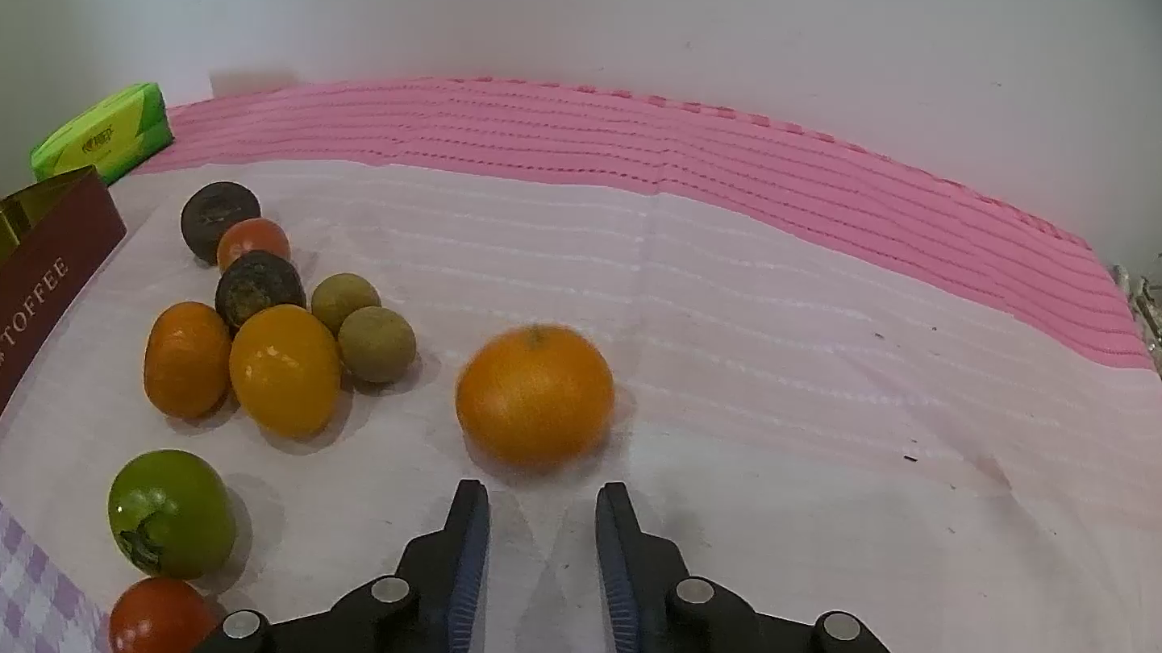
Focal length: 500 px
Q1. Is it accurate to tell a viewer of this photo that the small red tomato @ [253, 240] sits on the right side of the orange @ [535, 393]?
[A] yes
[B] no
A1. B

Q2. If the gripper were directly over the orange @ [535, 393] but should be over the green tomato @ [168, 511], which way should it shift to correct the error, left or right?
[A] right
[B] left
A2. B

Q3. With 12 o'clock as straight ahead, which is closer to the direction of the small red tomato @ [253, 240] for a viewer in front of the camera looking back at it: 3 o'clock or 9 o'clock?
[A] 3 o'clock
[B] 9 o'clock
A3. A

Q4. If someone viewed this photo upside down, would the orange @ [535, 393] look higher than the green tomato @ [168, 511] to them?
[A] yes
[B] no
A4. B

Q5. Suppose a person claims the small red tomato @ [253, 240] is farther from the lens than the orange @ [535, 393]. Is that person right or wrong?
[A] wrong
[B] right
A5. B

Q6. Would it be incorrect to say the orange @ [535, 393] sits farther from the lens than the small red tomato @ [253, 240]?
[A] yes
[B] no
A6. A

